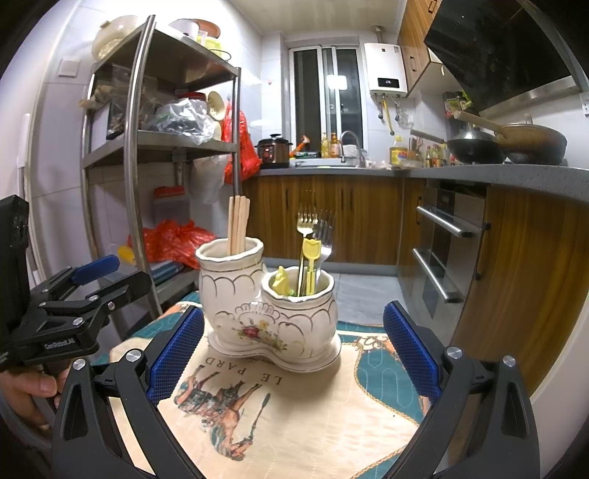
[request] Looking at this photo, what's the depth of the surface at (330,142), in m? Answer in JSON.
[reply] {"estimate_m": 2.042}
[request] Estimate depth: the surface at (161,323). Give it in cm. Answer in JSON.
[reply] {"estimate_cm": 33.9}
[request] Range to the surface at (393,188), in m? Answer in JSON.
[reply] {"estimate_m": 1.443}
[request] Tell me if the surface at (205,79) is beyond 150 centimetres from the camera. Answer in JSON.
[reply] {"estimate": false}
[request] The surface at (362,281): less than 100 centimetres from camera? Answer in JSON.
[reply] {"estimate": false}
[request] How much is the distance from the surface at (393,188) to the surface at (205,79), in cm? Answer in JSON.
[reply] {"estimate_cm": 133.8}
